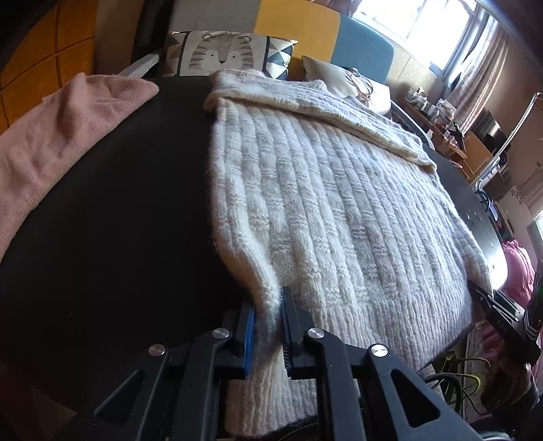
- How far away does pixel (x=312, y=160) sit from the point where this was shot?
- 0.208 metres.
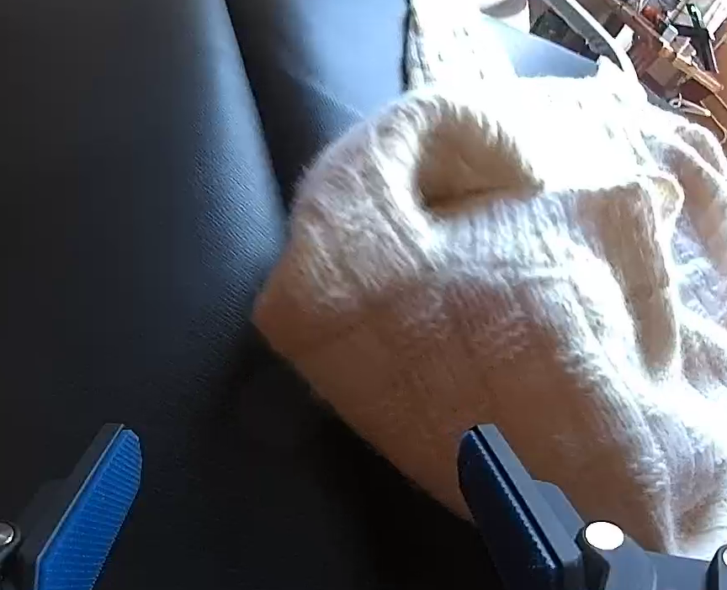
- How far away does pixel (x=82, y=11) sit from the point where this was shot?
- 0.254 metres.
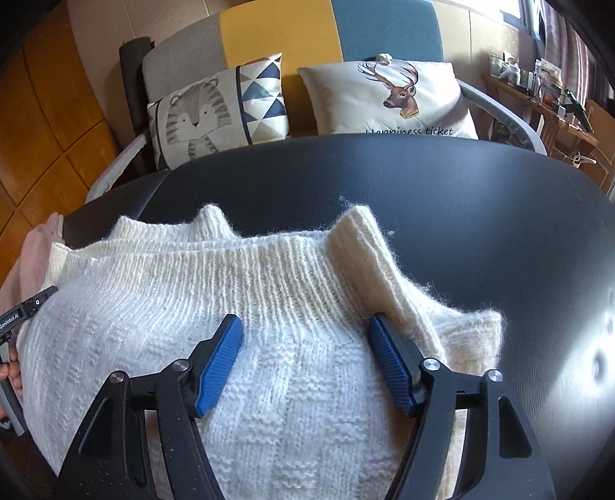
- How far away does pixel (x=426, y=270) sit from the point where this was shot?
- 0.149 metres.
